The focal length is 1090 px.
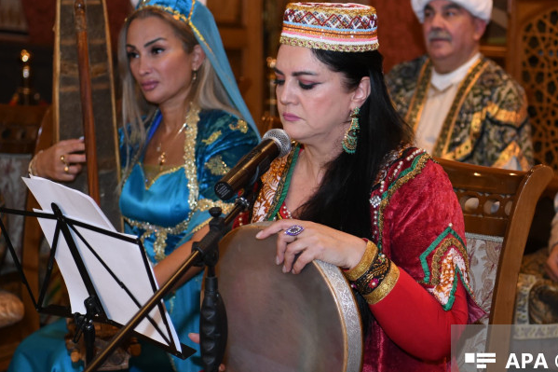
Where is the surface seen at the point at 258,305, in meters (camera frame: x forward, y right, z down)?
(2.24, -0.04, 0.25)

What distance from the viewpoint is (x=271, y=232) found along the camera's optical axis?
2170 millimetres

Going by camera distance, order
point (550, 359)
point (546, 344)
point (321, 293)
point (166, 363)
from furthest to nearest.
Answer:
1. point (546, 344)
2. point (166, 363)
3. point (550, 359)
4. point (321, 293)

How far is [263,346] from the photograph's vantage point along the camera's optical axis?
2.25 m

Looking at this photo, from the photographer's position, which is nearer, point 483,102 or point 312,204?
point 312,204

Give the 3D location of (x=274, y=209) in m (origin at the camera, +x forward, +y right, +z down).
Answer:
(2.57, -0.01, 0.05)

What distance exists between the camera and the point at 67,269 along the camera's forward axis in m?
2.43

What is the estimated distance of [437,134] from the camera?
4.35 meters

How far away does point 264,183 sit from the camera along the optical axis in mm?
2679

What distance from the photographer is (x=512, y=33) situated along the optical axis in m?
4.93

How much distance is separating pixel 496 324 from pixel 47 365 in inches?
47.1

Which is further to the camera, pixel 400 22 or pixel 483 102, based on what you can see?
pixel 400 22

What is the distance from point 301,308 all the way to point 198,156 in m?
1.08

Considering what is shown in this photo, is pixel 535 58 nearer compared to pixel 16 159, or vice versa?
pixel 16 159

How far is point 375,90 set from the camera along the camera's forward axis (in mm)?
2440

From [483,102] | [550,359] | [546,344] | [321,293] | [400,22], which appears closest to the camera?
[321,293]

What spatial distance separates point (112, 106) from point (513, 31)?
2.52m

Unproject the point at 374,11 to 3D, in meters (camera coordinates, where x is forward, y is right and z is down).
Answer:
(2.44, 0.21, -0.39)

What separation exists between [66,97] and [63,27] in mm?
213

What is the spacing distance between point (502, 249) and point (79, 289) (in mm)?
1004

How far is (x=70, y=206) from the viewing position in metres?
2.25

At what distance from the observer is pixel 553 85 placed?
4.84 metres

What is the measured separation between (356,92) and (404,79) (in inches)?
91.5
